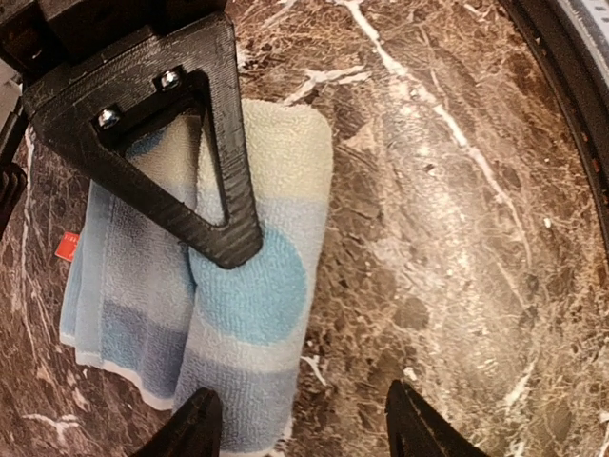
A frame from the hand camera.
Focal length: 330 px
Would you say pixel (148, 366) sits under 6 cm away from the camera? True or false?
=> false
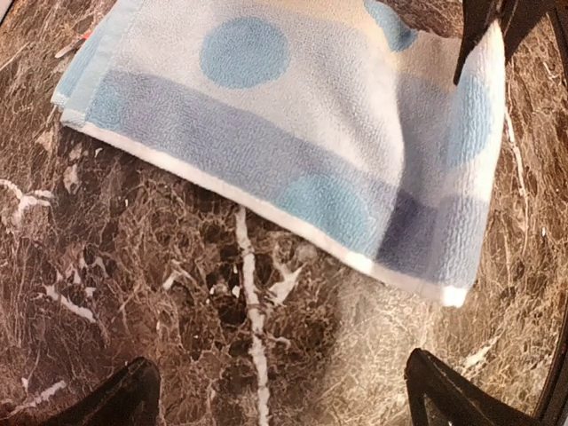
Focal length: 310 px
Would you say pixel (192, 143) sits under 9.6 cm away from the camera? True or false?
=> false
